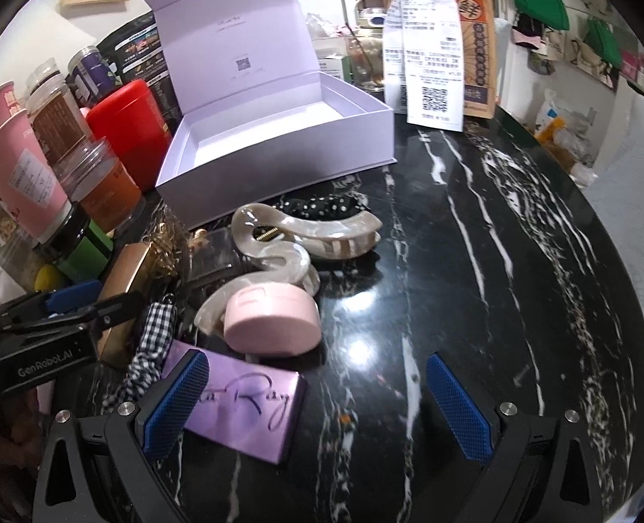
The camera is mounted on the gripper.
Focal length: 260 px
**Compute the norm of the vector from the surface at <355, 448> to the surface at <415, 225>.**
158 millimetres

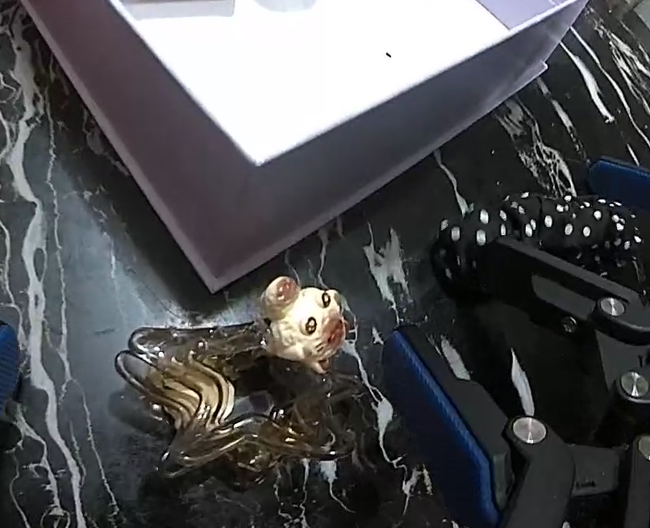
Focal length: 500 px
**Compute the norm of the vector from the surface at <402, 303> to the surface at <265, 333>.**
61 millimetres

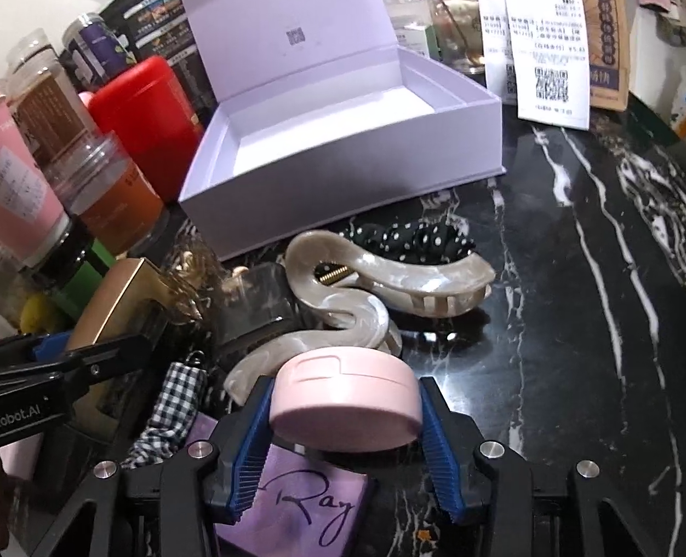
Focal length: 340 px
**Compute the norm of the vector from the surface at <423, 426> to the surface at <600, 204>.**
197 millimetres

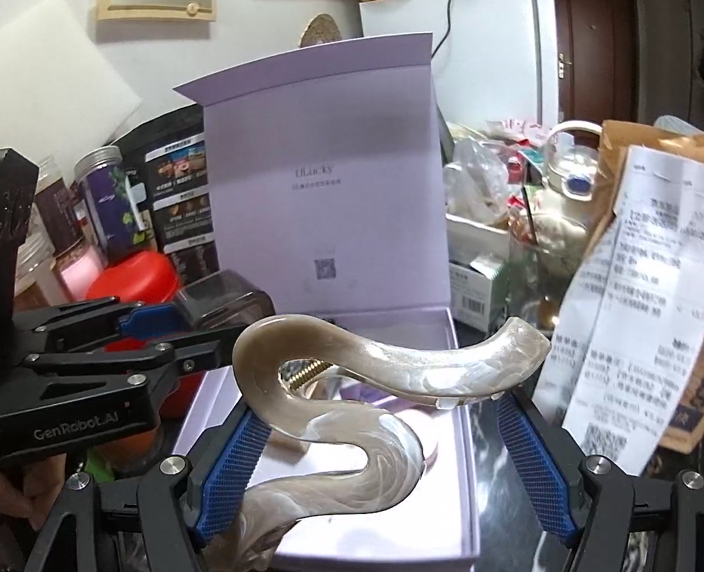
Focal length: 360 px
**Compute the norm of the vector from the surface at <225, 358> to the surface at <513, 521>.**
223 millimetres

